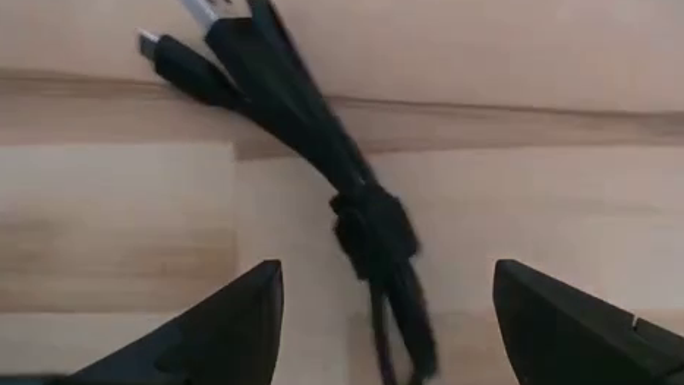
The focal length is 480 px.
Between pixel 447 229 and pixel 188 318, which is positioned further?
pixel 447 229

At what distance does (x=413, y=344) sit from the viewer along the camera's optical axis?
0.119 metres

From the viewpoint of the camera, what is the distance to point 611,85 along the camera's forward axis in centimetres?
12.4

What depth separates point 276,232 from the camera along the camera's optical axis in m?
0.128

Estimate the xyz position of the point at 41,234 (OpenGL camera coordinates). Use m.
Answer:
(-0.083, -0.012, -0.131)

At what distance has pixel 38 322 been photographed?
13.1 cm

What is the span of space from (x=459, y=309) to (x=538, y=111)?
5.7cm

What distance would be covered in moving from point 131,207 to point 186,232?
0.017 metres

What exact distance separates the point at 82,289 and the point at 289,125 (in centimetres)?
7.5

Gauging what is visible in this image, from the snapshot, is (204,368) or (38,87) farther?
(38,87)

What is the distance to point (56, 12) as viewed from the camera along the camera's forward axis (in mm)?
130

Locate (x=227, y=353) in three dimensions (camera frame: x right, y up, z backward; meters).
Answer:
(-0.017, -0.024, -0.071)

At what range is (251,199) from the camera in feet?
0.422

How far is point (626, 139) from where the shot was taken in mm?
124

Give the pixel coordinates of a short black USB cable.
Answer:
(346, 185)

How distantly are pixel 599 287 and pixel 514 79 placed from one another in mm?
60

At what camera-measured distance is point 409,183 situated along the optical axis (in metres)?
0.127
